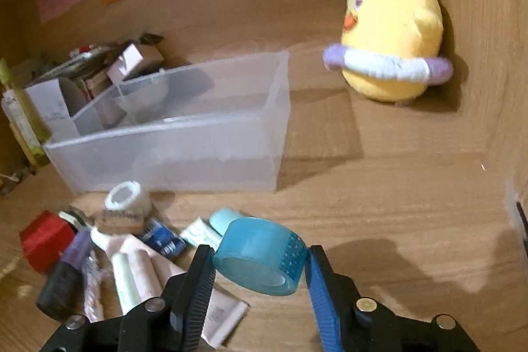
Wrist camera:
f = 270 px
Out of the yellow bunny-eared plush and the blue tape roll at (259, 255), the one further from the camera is the yellow bunny-eared plush.
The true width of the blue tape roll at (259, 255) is 3.5 centimetres.
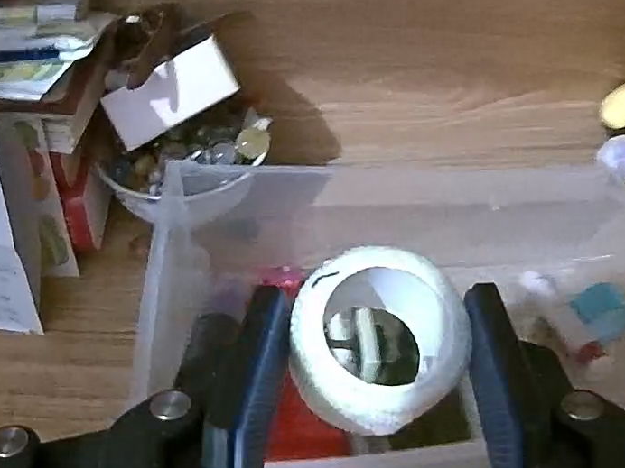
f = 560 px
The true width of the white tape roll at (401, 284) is 3.8 centimetres.
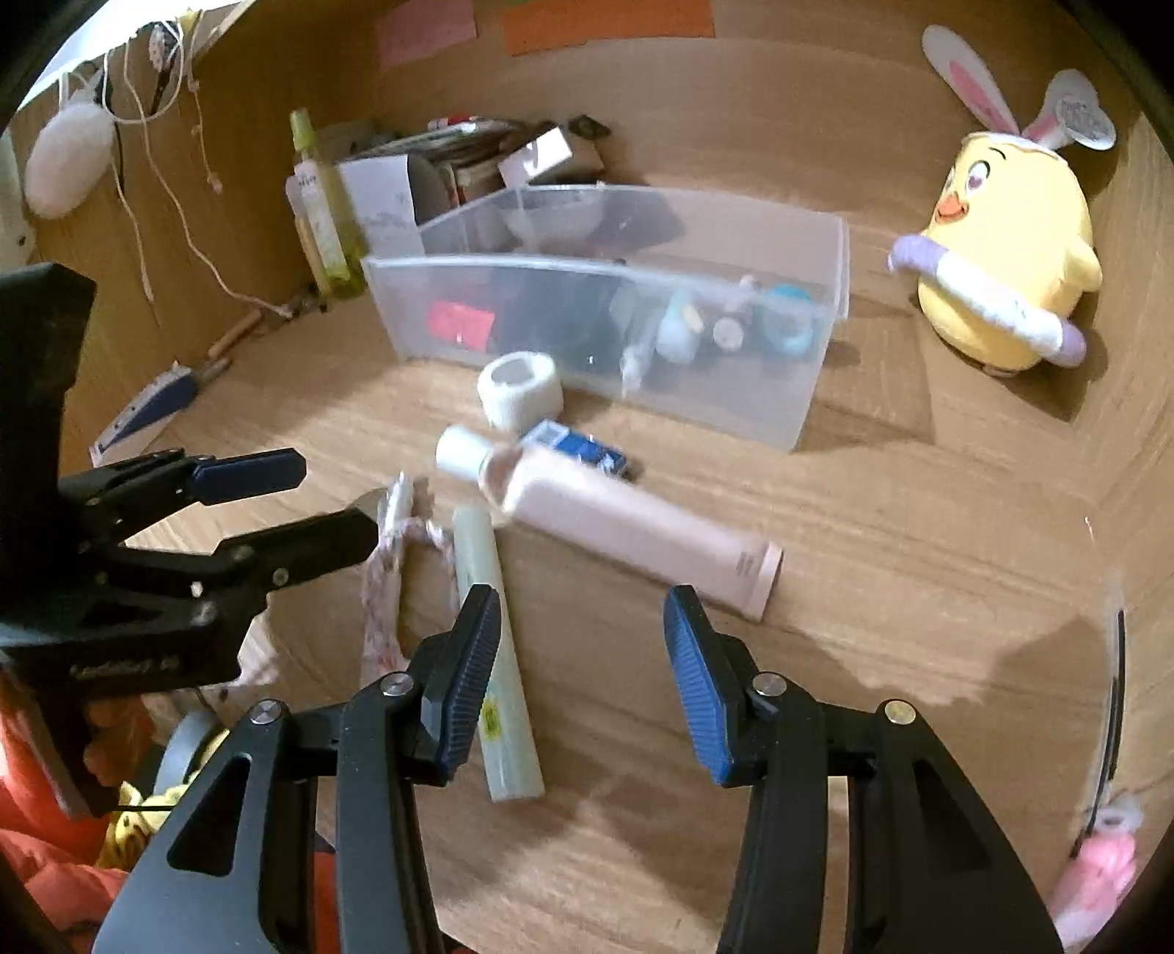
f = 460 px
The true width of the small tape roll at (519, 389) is 3.7 centimetres.
